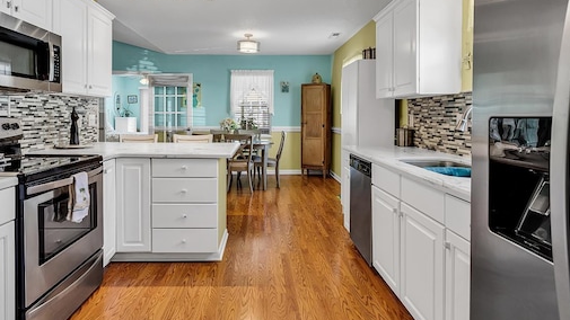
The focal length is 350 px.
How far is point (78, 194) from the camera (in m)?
2.002
